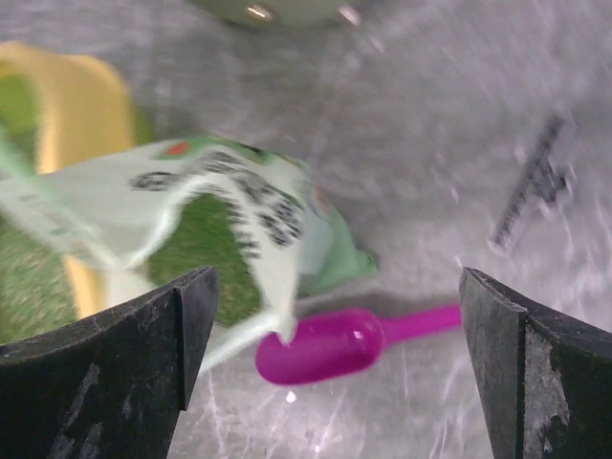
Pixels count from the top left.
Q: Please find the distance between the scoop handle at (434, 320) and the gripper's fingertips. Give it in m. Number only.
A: 0.248
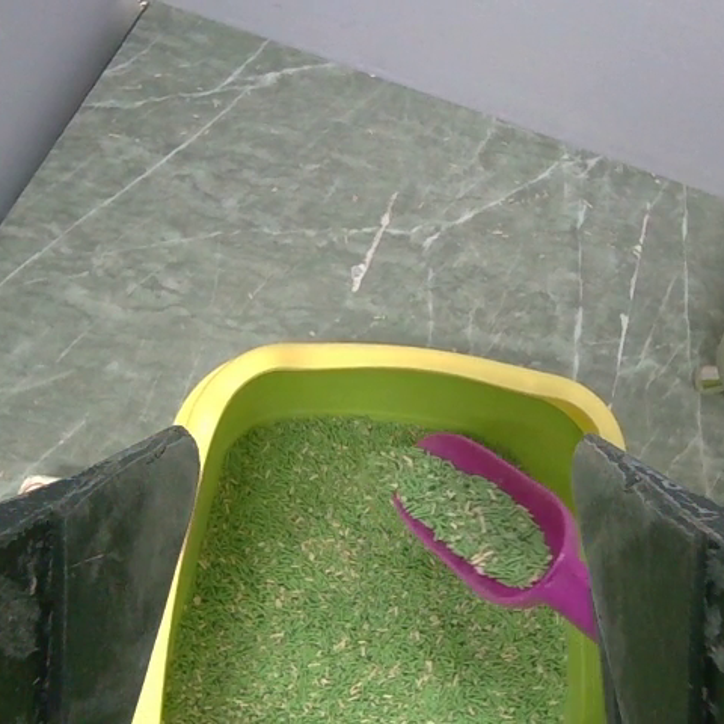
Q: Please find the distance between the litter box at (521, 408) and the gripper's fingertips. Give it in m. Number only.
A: 0.258
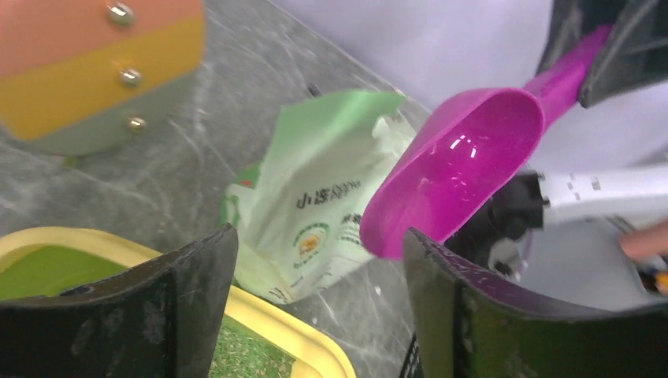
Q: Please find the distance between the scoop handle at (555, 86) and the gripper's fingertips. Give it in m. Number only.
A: 0.154
